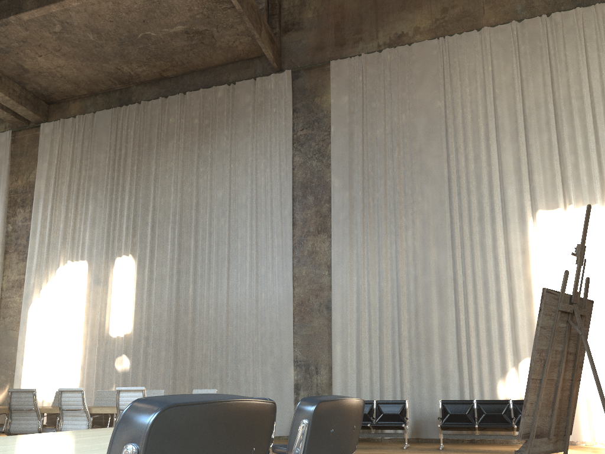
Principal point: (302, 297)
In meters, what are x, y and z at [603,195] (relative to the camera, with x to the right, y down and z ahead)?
(5.72, -1.94, 9.87)

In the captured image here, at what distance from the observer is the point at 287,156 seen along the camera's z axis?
12.2 meters

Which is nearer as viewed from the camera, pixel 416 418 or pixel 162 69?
pixel 416 418

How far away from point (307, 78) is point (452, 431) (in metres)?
8.74

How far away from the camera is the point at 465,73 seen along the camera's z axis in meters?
11.1

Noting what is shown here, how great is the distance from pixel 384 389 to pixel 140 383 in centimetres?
582

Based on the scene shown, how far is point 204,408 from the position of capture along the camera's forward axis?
3.48ft

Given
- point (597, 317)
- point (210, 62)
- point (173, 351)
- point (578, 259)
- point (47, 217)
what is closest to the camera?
point (578, 259)

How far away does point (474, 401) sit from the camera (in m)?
9.22

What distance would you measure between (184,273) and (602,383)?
358 inches

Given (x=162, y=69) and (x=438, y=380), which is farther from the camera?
(x=162, y=69)

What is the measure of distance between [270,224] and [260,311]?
2.04 m

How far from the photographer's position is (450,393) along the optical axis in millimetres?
10082

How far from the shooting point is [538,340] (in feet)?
10.5

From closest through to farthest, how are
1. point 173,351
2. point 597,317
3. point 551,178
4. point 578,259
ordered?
1. point 578,259
2. point 597,317
3. point 551,178
4. point 173,351

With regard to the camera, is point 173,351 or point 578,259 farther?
point 173,351

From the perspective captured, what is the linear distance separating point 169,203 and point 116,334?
3.50m

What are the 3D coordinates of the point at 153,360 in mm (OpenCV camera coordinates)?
(-3523, 1494, 12310)

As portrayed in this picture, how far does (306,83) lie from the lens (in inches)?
495

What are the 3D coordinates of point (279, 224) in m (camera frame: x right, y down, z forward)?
(-0.52, -1.66, 11.91)

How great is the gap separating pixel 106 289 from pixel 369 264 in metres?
6.80

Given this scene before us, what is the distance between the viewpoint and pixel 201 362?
11935mm

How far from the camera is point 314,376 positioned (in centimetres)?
1120
